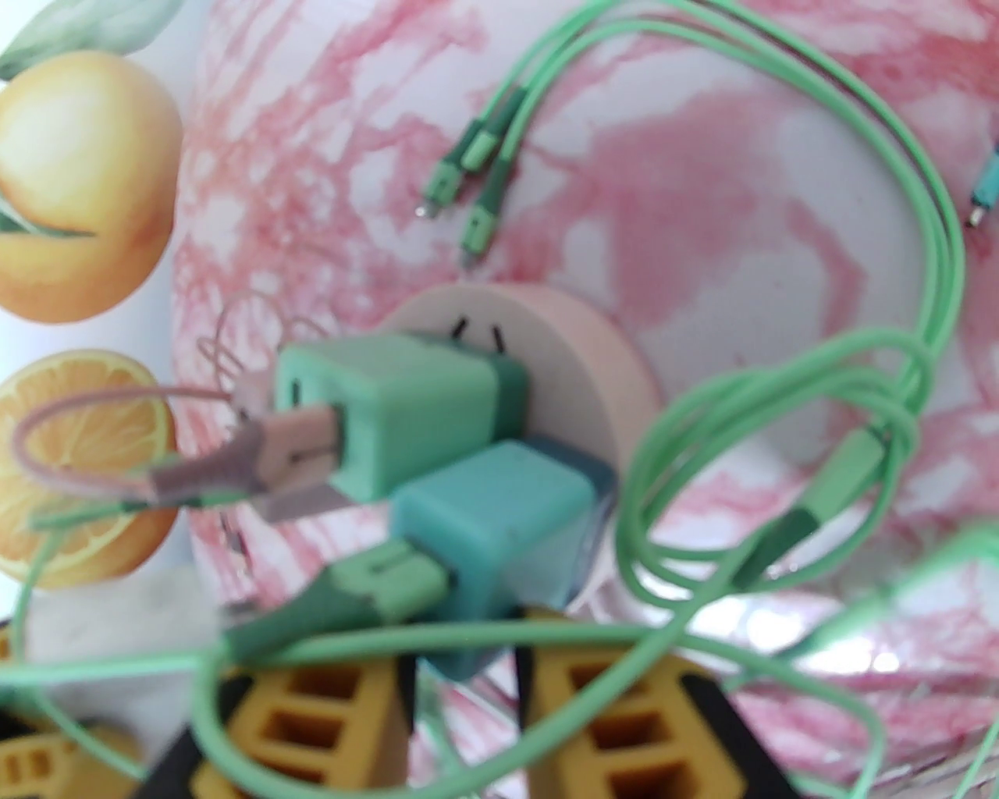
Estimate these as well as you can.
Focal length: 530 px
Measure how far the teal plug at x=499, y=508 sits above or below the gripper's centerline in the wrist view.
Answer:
Approximately 2.6 cm up.
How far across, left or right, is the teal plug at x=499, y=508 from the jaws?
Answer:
Around 0.3 cm right.
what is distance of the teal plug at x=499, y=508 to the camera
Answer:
The camera is 8.5 cm from the teal plug at x=499, y=508.
